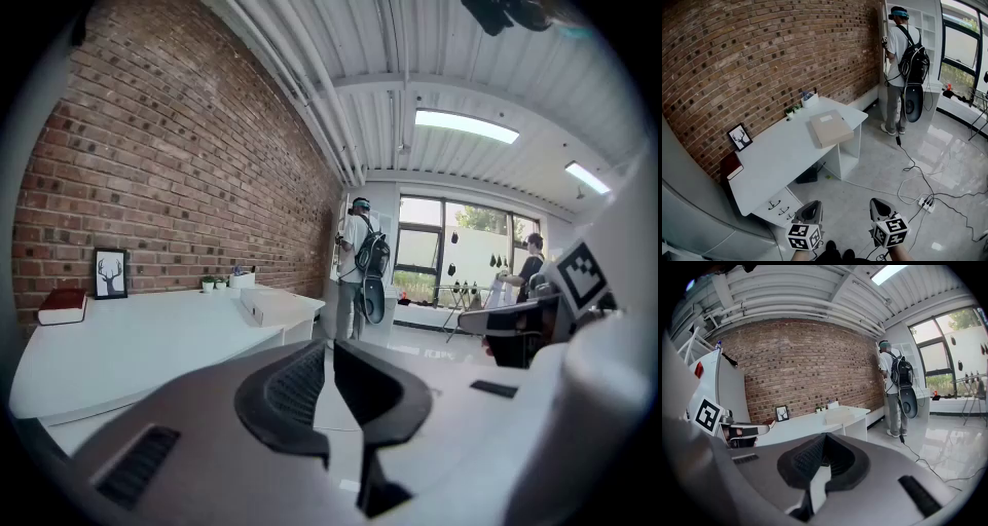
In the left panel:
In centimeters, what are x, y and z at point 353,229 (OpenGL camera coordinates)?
(23.3, 33.6, -149.7)

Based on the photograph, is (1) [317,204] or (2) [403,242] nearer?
(1) [317,204]

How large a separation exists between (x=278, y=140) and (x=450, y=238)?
3.435 metres

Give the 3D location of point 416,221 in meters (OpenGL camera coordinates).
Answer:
(1.821, 0.884, -2.938)

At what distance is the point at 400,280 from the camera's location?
301.5 centimetres

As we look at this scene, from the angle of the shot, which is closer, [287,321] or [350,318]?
[287,321]

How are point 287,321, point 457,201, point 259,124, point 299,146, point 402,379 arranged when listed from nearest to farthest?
point 402,379 < point 287,321 < point 259,124 < point 299,146 < point 457,201

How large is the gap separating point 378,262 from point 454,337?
234.5cm

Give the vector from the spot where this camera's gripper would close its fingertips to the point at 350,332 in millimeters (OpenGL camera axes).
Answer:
(244, -751, -1609)

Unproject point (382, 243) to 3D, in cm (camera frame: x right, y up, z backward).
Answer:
(52.9, 21.0, -151.7)

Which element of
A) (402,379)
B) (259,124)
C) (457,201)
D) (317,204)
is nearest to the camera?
(402,379)

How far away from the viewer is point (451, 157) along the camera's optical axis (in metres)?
1.890

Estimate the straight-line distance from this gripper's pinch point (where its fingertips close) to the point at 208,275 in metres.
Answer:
1.028

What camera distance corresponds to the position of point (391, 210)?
2.774 metres

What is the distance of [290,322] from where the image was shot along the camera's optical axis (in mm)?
585

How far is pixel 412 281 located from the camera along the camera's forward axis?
295.1 centimetres

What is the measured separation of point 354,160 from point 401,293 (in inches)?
98.93

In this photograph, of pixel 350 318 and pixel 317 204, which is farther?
pixel 317 204

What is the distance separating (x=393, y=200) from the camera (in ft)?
9.066

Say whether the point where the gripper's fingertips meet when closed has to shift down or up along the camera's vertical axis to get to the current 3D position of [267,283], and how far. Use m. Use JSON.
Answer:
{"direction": "down", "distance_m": 0.132}

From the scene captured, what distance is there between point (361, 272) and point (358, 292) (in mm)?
212

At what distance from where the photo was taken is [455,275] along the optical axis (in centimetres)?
270.8

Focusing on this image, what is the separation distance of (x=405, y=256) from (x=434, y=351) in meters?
1.854

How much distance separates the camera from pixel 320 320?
2515 millimetres

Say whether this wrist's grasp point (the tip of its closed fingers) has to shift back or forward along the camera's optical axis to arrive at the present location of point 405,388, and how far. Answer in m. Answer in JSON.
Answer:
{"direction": "back", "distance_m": 0.053}

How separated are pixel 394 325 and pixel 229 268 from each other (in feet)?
9.486

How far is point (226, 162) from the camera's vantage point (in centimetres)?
78.2
